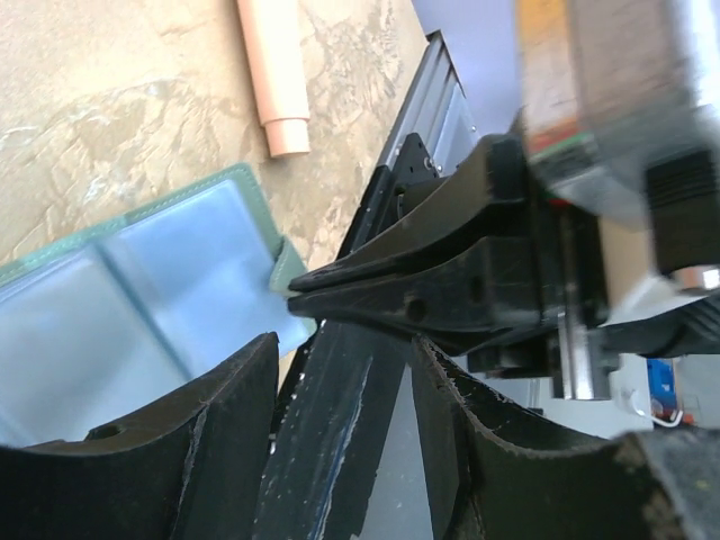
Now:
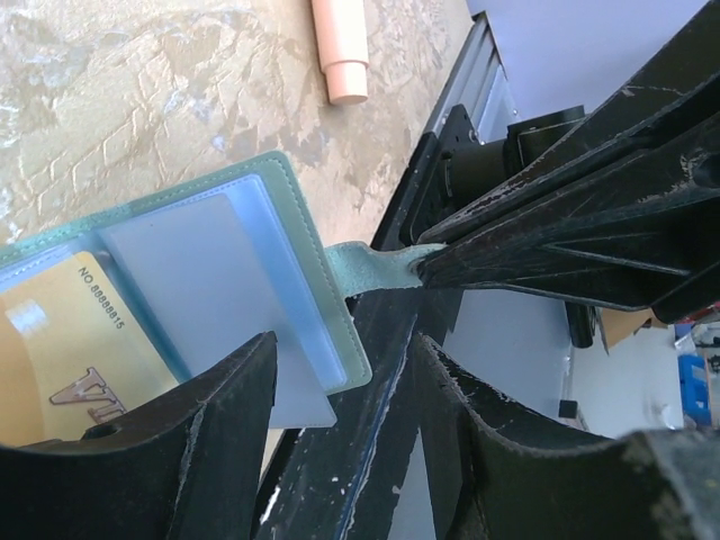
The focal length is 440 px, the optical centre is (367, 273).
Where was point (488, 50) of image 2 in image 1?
[444, 69]
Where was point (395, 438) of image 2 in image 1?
[352, 486]
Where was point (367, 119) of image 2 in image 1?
[314, 166]
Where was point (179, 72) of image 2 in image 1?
[99, 158]
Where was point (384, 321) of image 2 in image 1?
[337, 370]
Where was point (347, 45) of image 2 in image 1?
[283, 103]
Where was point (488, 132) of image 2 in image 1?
[446, 154]
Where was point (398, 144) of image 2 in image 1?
[349, 184]
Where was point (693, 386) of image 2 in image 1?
[659, 370]
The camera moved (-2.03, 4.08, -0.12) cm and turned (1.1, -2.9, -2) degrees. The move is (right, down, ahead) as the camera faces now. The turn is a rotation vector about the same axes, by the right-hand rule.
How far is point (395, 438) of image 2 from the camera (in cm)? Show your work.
Same point in image 1: (352, 486)
Lens distortion: small
Without the rotation = (352, 486) rotated by (-1.1, 2.9, 2) degrees = (367, 496)
Parallax in y = 496 - 438 = 58 px
Pixels from centre = 496 - 273 = 223 px
Depth = (focal length · move down - pixels from centre · move ahead) / parallax = (440 · 4.08 - 223 · (-0.12)) / 58 = (1795.2 - (-26.76)) / 58 = 1821.96 / 58 = 31.4 cm
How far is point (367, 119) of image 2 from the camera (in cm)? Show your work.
Same point in image 1: (314, 166)
Lens distortion: small
Without the rotation = (314, 166) rotated by (-1.1, 2.9, 2) degrees = (340, 174)
Parallax in y = 174 - 119 = 55 px
Pixels from centre = 174 - 273 = -99 px
Depth = (focal length · move down - pixels from centre · move ahead) / parallax = (440 · 4.08 - (-99) · (-0.12)) / 55 = (1795.2 - 11.88) / 55 = 1783.32 / 55 = 32.4 cm
